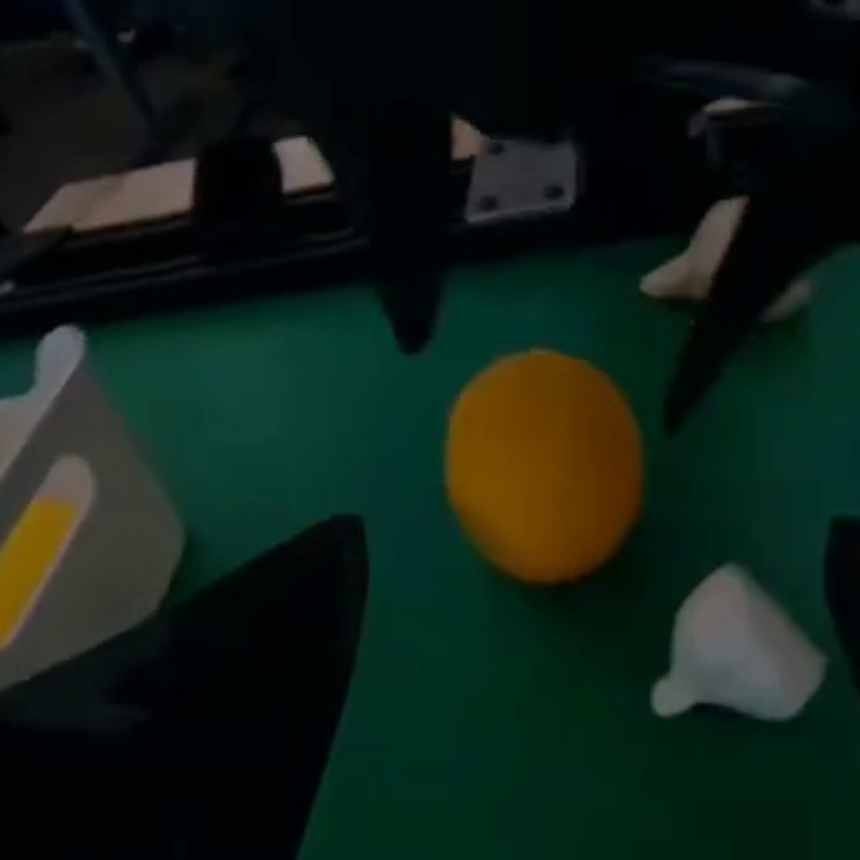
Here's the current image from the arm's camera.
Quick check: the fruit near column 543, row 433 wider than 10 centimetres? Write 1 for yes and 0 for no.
0
